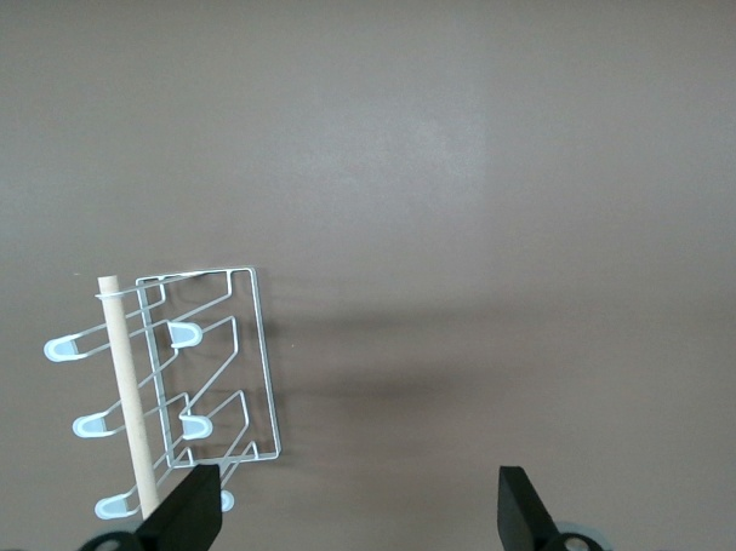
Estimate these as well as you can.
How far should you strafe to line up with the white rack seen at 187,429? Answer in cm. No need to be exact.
Around 16cm left.
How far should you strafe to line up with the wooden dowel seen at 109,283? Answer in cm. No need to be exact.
Around 21cm left.
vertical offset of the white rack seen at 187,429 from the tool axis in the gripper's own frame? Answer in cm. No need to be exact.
You'd move 7cm down.
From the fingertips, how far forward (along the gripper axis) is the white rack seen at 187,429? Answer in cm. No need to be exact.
Looks like 22cm.
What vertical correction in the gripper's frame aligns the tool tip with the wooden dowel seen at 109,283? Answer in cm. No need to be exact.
Go 5cm up.
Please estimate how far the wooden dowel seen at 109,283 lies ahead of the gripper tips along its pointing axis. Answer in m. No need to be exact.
0.20m in the pointing direction.
